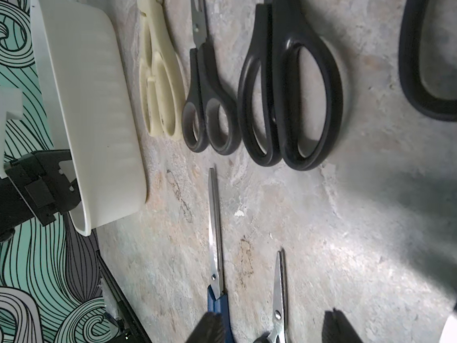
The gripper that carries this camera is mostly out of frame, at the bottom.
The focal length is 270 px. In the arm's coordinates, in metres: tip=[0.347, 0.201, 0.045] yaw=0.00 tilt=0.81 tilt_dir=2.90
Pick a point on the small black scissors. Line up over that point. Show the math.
Small black scissors: pixel (283, 32)
Where the gripper would land: (341, 265)
Error right in the image ≈ -0.031 m
Error up in the image ≈ 0.095 m
Image right, in the arm's axes = (cos(yaw), sin(yaw)) = (cos(0.00), sin(0.00)) = (1.000, 0.000)
Image up, in the arm's axes = (-sin(yaw), cos(yaw)) = (0.000, 1.000)
Move = error right × image right + error up × image up = -0.031 × (1.000, 0.000) + 0.095 × (0.000, 1.000) = (-0.031, 0.095) m
Target = tip + move = (0.347, 0.201) + (-0.031, 0.095) = (0.316, 0.296) m
Distance to move = √((-0.031)² + 0.095²) = 0.100 m
Lined up already (within 0.02 m)? 0.100 ≥ 0.02, so no
